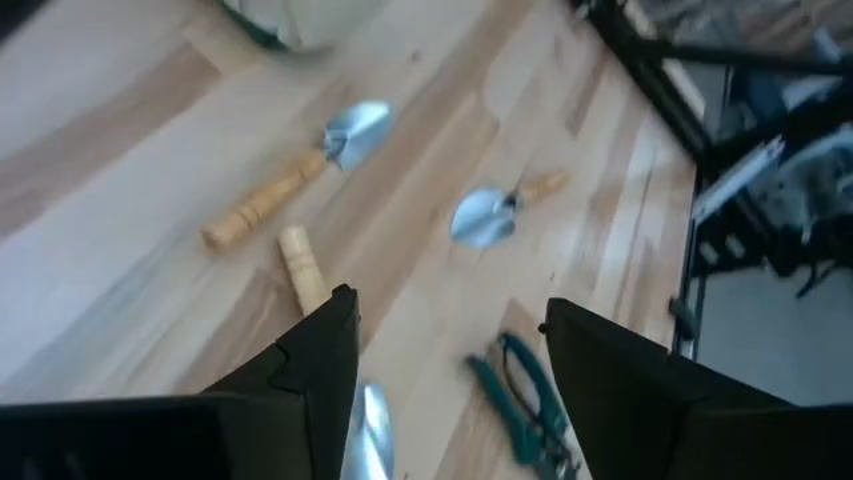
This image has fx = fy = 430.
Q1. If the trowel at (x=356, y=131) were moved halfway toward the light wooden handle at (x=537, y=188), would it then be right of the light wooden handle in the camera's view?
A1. No.

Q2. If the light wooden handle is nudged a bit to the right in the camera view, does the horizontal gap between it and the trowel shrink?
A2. No.

